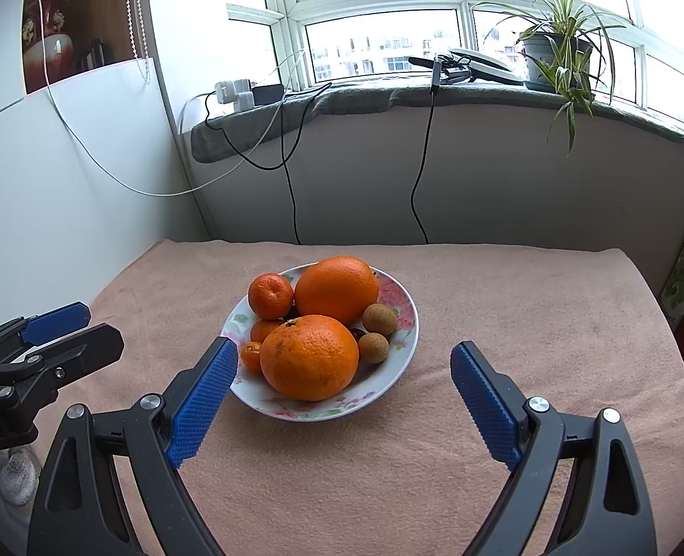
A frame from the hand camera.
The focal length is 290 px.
Question: Can you estimate how far pixel (169, 45) is from pixel (407, 63) in meters? Round it. Number only.
Answer: 0.92

Question: What's the spatial distance between pixel (444, 87) and pixel (339, 190) in meters? Round it. Number only.
Answer: 0.25

Question: How far is pixel (339, 190) from where the picture was taken in meters? Round it. Number only.
Answer: 0.49

Question: Estimate depth: pixel (415, 97). Report lengths in meters. Round it. Number only.
Answer: 0.37

Question: Range to pixel (407, 63) in meters? Round it. Number only.
Answer: 0.94

Question: How long would a straight line from pixel (415, 97) to pixel (227, 300) be in meters? Round it. Number only.
Answer: 0.39

Question: I want the depth gap: how far behind pixel (192, 432) is pixel (444, 87) in meters? Round it. Number only.
Answer: 0.28

Question: Does pixel (227, 300) or pixel (169, 45) sit farther from the camera?
Answer: pixel (169, 45)

